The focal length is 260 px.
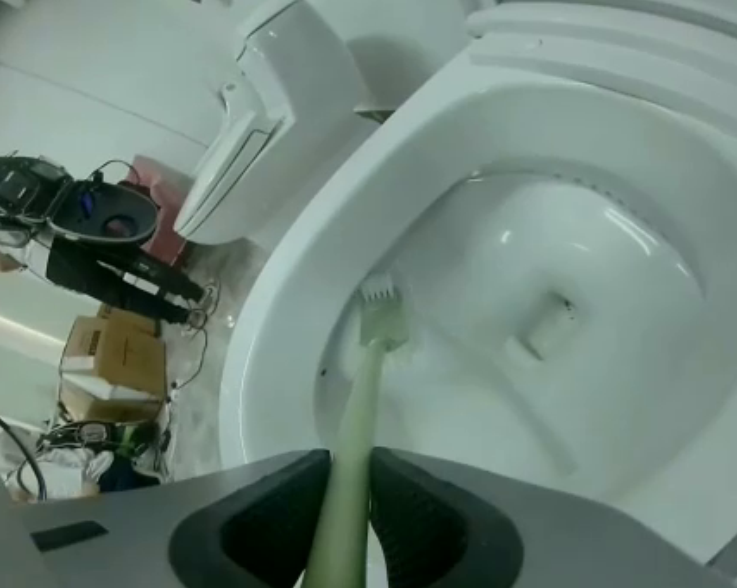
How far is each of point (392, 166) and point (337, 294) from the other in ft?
0.421

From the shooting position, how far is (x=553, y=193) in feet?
0.823

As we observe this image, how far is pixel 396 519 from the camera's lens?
7.4cm

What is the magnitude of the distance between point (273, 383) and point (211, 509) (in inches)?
6.69

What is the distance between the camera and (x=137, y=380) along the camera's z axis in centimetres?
111.3

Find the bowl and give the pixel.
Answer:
[636,143]

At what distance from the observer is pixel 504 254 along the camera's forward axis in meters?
0.304

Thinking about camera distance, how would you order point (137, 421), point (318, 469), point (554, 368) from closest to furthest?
point (318, 469) < point (554, 368) < point (137, 421)

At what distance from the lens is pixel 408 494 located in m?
0.070

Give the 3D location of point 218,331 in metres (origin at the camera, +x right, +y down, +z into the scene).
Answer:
(-0.767, 0.184, 1.198)

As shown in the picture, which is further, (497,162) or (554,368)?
(554,368)

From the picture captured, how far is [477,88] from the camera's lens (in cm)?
19.3

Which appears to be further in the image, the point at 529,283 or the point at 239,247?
the point at 239,247

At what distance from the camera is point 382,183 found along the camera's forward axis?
0.225 meters

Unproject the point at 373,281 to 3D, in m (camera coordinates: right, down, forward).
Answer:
(0.006, -0.013, 0.279)

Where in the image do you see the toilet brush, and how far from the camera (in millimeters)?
(344,488), 89 millimeters

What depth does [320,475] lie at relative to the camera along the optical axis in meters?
0.088

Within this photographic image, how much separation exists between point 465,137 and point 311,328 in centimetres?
23.3

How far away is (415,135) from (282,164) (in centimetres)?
55.7
